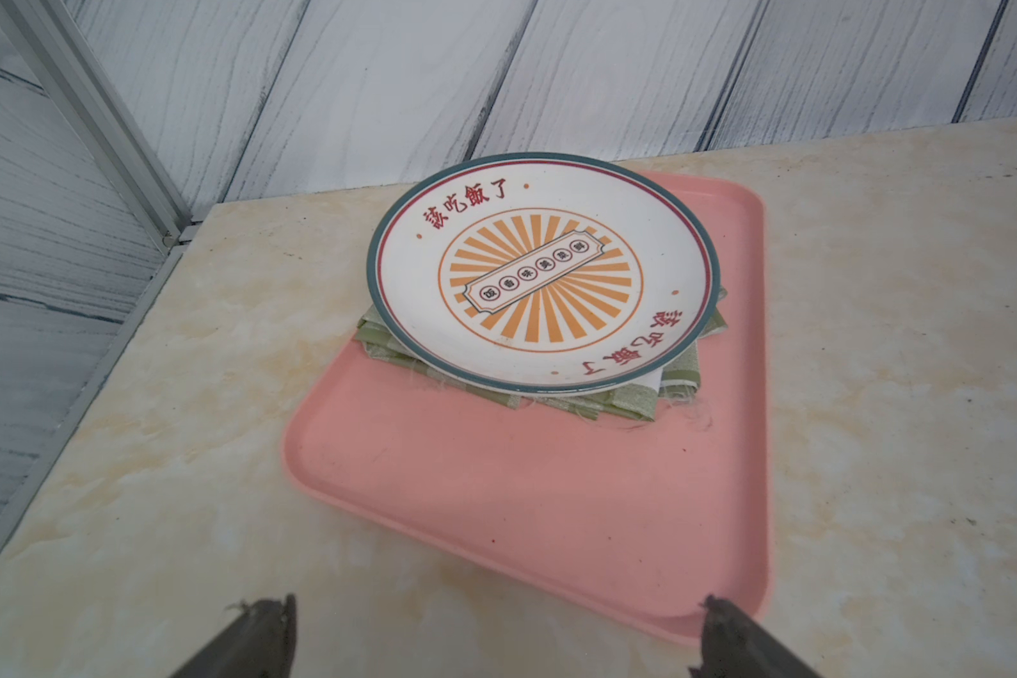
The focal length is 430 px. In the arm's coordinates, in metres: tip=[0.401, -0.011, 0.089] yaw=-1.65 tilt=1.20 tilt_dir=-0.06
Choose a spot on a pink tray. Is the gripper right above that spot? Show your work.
Pink tray: at (547, 493)
Where the gripper would land: (491, 676)
Gap right in the image: about 0.028 m
Gap up in the image: about 0.063 m
Image right, in the arm's axes = (cos(yaw), sin(yaw)) = (cos(-1.65), sin(-1.65)) = (-0.079, -0.997)
Image up, in the arm's axes = (-sin(yaw), cos(yaw)) = (0.997, -0.079)
Move = gap right * image right + gap up * image up = 0.028 * (-0.079, -0.997) + 0.063 * (0.997, -0.079) = (0.061, -0.033) m
New position = tip + move = (0.401, -0.011) + (0.061, -0.033) = (0.462, -0.044) m
Distance to move = sqrt(0.061^2 + (-0.033)^2) = 0.069 m
Lined up (within 0.02 m)? 0.069 >= 0.02, so no
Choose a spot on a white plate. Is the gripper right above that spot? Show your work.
White plate: at (540, 271)
Where the gripper would land: (491, 676)
Gap right in the image: about 0.037 m
Gap up in the image: about 0.191 m
Image right, in the arm's axes = (cos(yaw), sin(yaw)) = (cos(-1.65), sin(-1.65)) = (-0.079, -0.997)
Image up, in the arm's axes = (-sin(yaw), cos(yaw)) = (0.997, -0.079)
Move = gap right * image right + gap up * image up = 0.037 * (-0.079, -0.997) + 0.191 * (0.997, -0.079) = (0.188, -0.052) m
New position = tip + move = (0.401, -0.011) + (0.188, -0.052) = (0.589, -0.063) m
Distance to move = sqrt(0.188^2 + (-0.052)^2) = 0.195 m
Lined up (within 0.02 m)? 0.195 >= 0.02, so no
